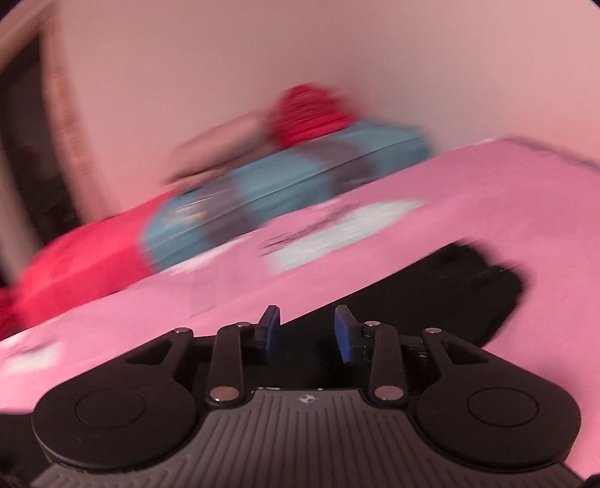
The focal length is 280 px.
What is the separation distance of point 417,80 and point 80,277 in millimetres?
1300

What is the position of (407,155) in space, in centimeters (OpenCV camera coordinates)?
(34.5, -30.3, 88.2)

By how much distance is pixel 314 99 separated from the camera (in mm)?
1157

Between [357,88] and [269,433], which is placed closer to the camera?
[269,433]

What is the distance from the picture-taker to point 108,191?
1.23 meters

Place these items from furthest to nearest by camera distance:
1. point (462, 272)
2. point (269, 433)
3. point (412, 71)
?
point (412, 71), point (462, 272), point (269, 433)

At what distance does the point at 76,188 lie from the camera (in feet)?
3.75

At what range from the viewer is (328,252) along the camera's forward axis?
291mm

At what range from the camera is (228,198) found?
0.81 m

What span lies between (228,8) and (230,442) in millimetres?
1609

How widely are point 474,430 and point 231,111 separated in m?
1.44

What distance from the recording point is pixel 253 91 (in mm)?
1224

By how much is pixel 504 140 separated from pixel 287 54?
118.4 centimetres

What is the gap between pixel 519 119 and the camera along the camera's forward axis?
0.46 m

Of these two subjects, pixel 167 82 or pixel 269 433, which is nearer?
pixel 269 433

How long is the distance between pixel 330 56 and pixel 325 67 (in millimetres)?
71

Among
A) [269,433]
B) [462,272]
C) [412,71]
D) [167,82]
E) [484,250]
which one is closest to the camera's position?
[269,433]

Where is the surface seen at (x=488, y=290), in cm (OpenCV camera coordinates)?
(12.0, 3.0, 15.5)

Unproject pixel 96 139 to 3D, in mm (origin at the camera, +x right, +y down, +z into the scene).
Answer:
(-1109, -552, 1097)

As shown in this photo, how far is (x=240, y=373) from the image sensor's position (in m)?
0.07

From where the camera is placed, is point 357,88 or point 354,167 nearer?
point 354,167

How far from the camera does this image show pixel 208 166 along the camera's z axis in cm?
103.9

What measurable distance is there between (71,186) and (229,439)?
5.644 feet
